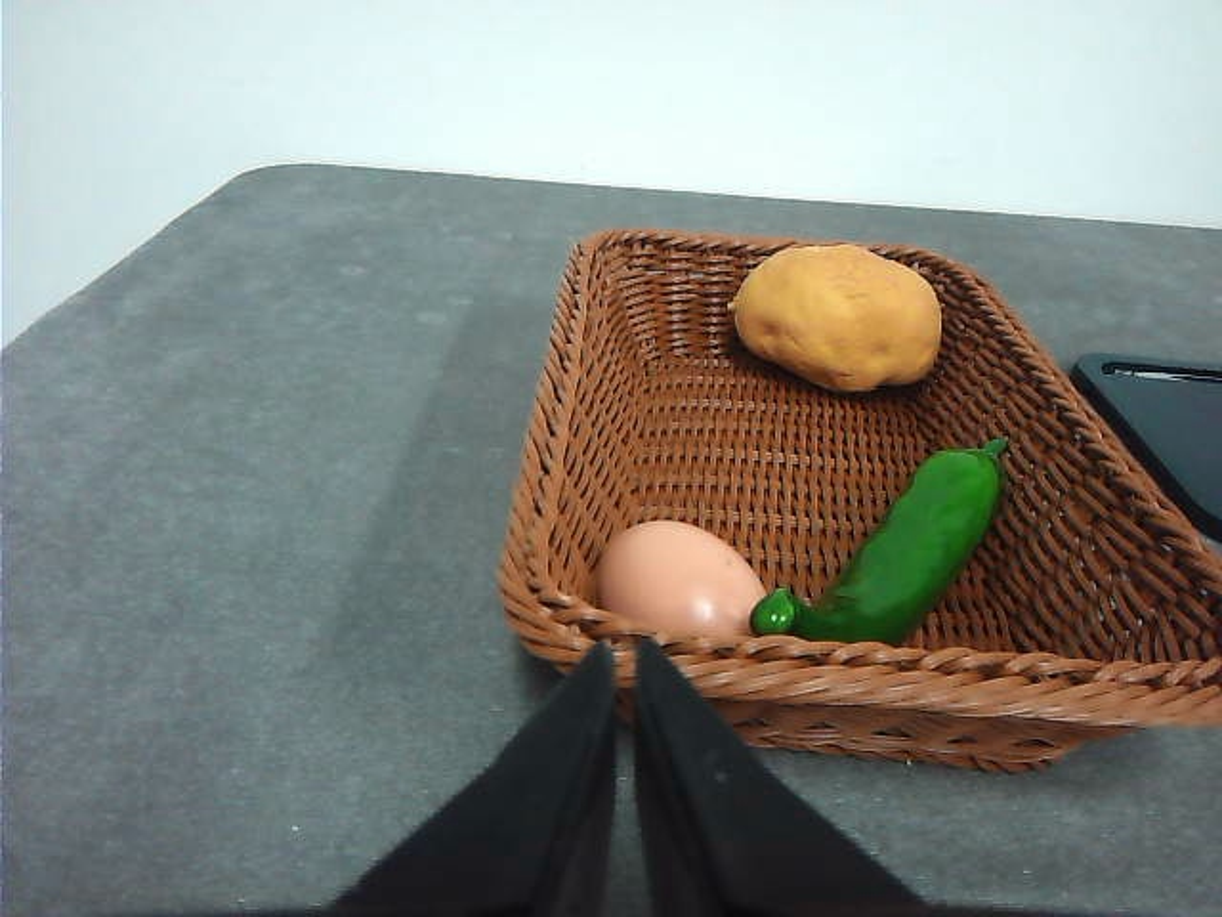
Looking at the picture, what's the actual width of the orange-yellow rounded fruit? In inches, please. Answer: about 2.5 inches
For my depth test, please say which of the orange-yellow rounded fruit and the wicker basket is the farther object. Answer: the orange-yellow rounded fruit
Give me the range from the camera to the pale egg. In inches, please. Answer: about 9.6 inches
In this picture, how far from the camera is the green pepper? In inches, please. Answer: about 10.7 inches
